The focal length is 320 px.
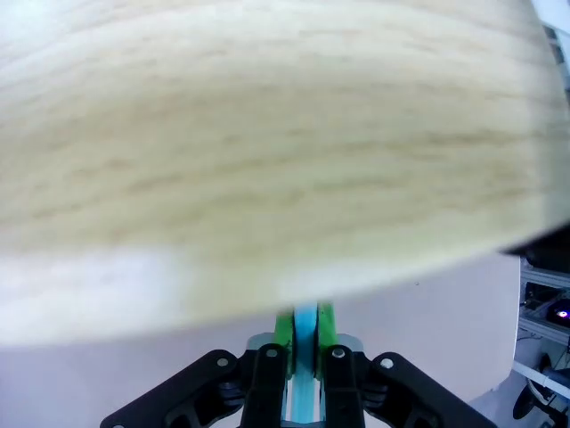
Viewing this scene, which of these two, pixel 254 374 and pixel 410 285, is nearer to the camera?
pixel 254 374

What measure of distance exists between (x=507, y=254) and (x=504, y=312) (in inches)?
3.97

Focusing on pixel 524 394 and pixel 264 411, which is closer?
pixel 264 411

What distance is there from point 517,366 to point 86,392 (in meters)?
1.842

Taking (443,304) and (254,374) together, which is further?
(443,304)

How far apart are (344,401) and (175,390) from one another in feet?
0.168

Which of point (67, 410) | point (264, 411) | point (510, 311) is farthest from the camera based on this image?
point (510, 311)

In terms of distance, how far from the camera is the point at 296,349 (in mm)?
124

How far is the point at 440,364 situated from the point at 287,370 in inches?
17.12

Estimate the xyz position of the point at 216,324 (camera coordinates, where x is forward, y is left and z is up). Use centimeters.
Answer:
(36.5, 7.9, -12.1)

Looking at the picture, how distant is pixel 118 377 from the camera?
1.138 ft

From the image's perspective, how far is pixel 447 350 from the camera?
423 mm

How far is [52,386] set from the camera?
0.329m

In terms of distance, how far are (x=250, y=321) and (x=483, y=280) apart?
0.353 meters

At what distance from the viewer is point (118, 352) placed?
346 mm

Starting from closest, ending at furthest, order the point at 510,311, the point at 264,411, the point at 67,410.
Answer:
1. the point at 264,411
2. the point at 67,410
3. the point at 510,311

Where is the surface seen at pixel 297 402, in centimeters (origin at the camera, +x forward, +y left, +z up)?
(12.3, -0.6, -7.7)

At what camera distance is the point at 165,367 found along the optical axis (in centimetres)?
35.7

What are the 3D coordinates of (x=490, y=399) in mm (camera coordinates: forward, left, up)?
(1415, -1221, -1052)

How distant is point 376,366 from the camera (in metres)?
0.098

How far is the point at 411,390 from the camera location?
86mm

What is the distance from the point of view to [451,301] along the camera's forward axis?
0.418 m

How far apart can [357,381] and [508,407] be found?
2.272 m
